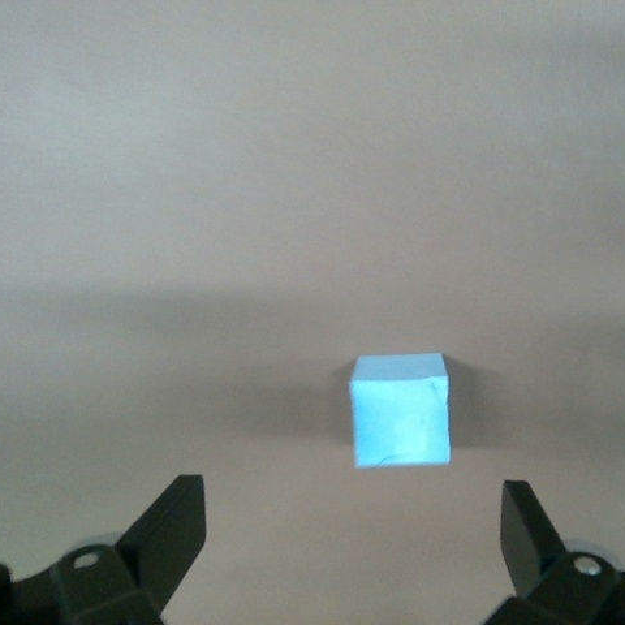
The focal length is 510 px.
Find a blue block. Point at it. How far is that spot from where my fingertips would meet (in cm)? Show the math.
Where the fingertips would meet: at (353, 508), depth ≈ 16.4 cm
Blue block: at (400, 410), depth ≈ 30.6 cm
Forward = object depth - fingertip depth = 30.6 - 16.4 = 14.2 cm
Right of the fingertips ≈ 1.9 cm
Down from the fingertips ≈ -0.6 cm
Distance = √(forward² + right² + down²) = √(14.2² + 1.9² + (-0.6)²) = 14.3 cm
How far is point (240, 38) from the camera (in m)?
0.332
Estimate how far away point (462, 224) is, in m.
0.349
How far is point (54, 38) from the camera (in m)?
0.337
